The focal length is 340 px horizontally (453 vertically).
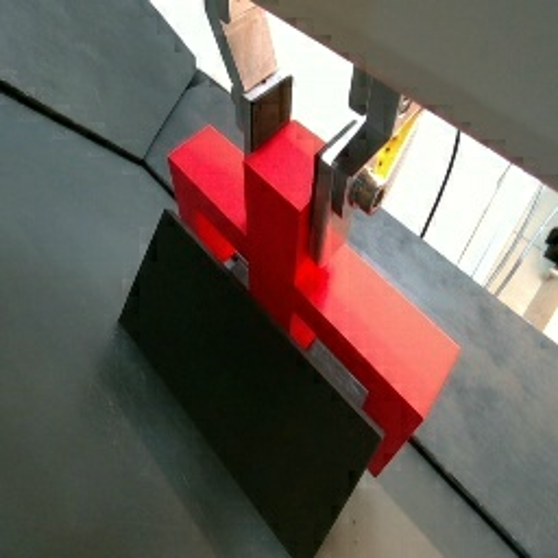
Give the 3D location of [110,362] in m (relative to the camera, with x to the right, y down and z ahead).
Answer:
(-0.067, 0.025, 0.141)

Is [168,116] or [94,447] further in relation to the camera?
[168,116]

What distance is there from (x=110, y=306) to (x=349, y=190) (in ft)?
0.418

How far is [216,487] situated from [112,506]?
0.041 m

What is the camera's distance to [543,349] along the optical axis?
0.381 metres

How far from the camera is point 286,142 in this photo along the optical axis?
14.0 centimetres

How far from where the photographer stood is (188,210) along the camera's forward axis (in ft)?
0.641

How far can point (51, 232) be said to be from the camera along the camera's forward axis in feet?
0.622

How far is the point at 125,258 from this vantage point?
0.741 feet

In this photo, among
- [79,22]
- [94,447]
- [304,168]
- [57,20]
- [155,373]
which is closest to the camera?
[94,447]

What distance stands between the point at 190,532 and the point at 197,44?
27.99 inches

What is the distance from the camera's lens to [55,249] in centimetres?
17.9

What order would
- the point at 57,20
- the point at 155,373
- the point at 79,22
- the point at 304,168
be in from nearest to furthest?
1. the point at 304,168
2. the point at 155,373
3. the point at 57,20
4. the point at 79,22

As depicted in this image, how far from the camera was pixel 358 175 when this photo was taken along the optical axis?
0.112 meters

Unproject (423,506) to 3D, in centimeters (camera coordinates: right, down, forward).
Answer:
(10.5, 11.8, 23.5)

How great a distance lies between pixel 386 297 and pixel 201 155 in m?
0.112

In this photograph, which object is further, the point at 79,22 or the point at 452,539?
the point at 79,22

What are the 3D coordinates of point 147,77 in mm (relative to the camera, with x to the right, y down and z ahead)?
(-182, -223, 493)

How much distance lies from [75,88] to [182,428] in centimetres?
37.4

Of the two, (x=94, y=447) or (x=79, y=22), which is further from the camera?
(x=79, y=22)

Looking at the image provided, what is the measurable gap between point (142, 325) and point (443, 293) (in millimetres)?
363

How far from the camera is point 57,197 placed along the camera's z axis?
0.229m

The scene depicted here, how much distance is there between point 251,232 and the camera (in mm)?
149
